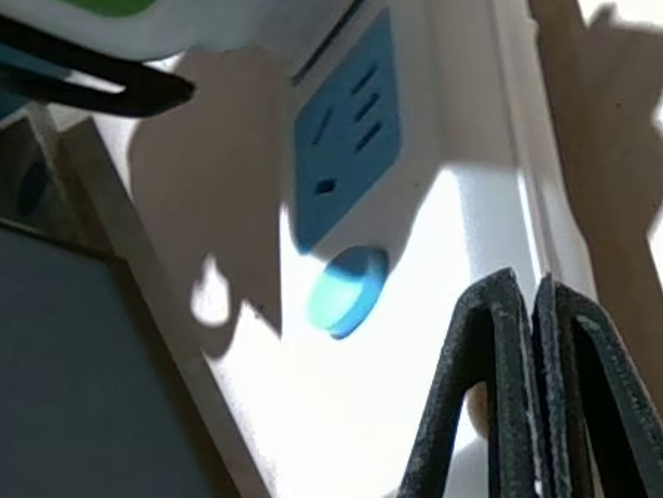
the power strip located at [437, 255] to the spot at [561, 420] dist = 42 mm
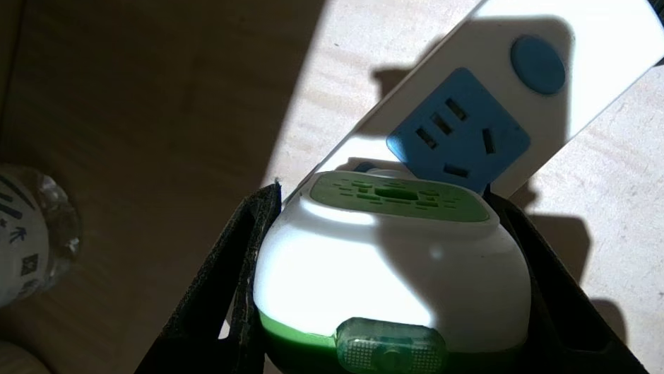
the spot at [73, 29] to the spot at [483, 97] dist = 206 mm
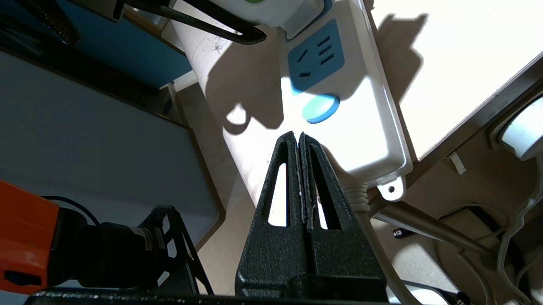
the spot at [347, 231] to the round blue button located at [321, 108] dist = 69 mm
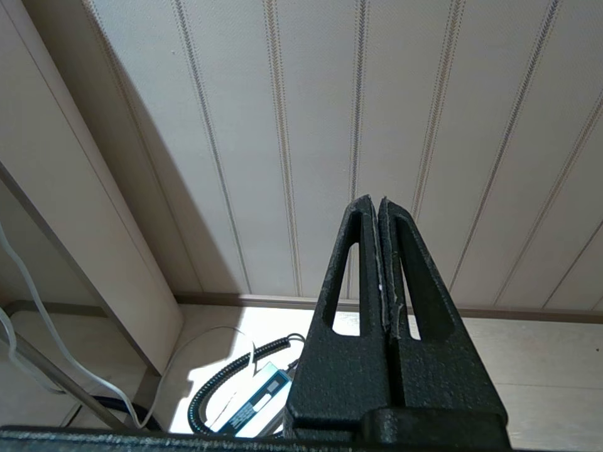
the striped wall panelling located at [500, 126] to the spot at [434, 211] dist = 217 mm
